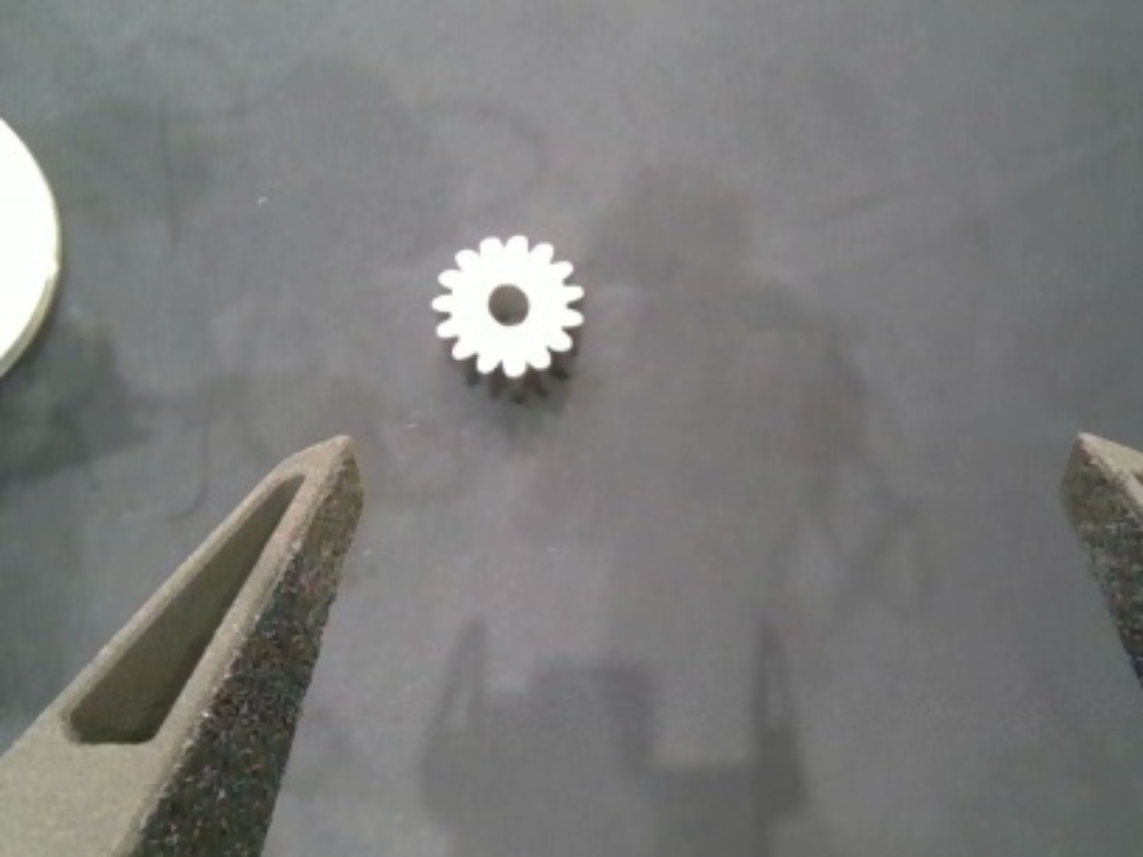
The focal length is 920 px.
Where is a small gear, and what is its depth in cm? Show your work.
Pixel: (506, 304)
Edges: (508, 240), (508, 377)
Size in the image = 377 − 240 = 137 px
Actual size ≈ 4.9 cm
Distance = focal length × actual size ÷ size in the image = 920 × 4.9 ÷ 137 = 32.9 cm
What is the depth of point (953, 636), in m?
0.34
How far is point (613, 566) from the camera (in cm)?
33.7
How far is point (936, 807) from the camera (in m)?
0.33
